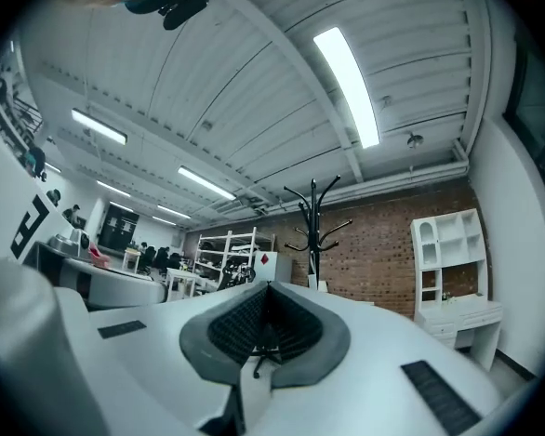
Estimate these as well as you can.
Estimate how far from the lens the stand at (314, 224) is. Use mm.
672
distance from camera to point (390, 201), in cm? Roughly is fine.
191
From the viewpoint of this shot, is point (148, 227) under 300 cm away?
No
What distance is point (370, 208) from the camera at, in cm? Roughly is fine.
211
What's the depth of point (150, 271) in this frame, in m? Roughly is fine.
4.87
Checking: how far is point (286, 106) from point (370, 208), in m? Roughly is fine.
2.02
